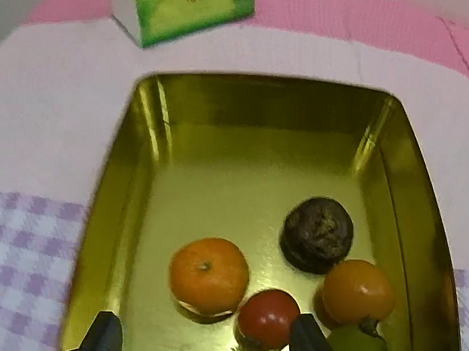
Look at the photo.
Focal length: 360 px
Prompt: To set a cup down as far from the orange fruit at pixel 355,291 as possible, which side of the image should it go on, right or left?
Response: Left

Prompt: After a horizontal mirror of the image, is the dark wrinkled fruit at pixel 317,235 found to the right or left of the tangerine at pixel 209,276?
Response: Left

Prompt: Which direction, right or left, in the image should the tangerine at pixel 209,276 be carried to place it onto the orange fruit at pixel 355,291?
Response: Right

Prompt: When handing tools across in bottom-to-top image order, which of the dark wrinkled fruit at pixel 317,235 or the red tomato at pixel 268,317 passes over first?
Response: The red tomato

